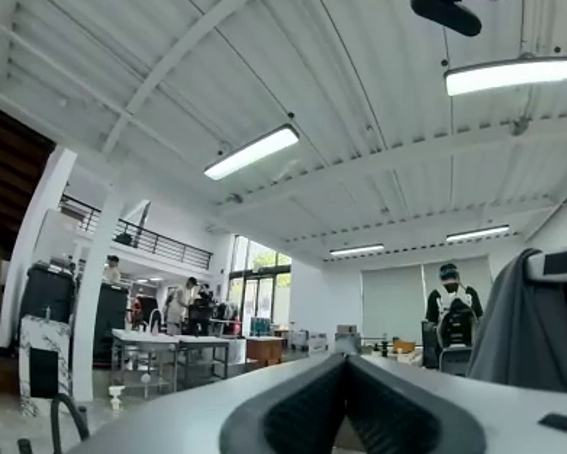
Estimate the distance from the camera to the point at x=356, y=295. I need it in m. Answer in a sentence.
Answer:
From the lens, the point at x=356, y=295 is about 5.17 m away.
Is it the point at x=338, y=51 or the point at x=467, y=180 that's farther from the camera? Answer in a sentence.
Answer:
Between the point at x=338, y=51 and the point at x=467, y=180, the object deeper in the scene is the point at x=467, y=180.
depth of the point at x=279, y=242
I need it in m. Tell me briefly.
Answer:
The point at x=279, y=242 sits 5.05 m from the camera.
